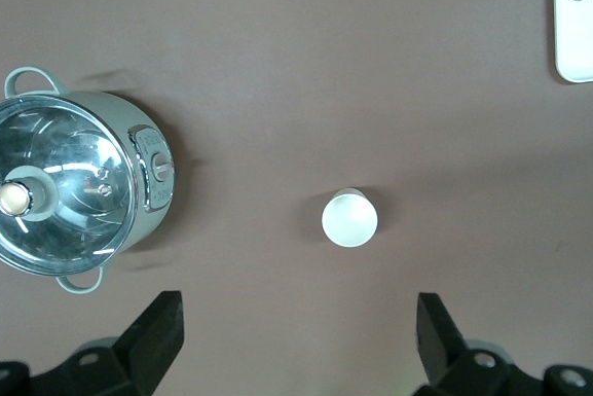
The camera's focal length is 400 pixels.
I need the approach-axis distance from the fingertips to the white round cup at pixel (349, 220). Report lengths in cm. Number only. 38.2
The white round cup at pixel (349, 220), left of the hand or right of it? right
